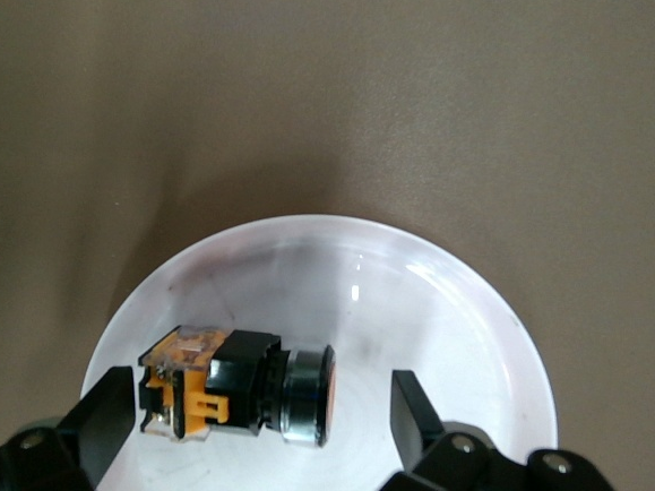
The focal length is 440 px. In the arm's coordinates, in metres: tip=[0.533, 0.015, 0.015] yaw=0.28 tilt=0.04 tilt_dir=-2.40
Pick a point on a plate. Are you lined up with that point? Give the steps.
Plate: at (359, 286)
Going straight down, the gripper lands at: (266, 380)
Gap right in the picture ≈ 0.035 m
Gap up in the picture ≈ 0.032 m
Picture right, in the arm's axes = (cos(yaw), sin(yaw)) = (cos(0.28), sin(0.28)) = (0.961, 0.276)
Picture up, in the arm's axes = (-sin(yaw), cos(yaw)) = (-0.276, 0.961)
Move = gap right × picture right + gap up × picture up = 0.035 × (0.961, 0.276) + 0.032 × (-0.276, 0.961) = (0.025, 0.040) m
New position = tip + move = (0.533, 0.015) + (0.025, 0.040) = (0.558, 0.055) m
Length of the move = √(0.025² + 0.040²) = 0.047 m
Lined up (within 0.02 m)? 0.047 ≥ 0.02, so no
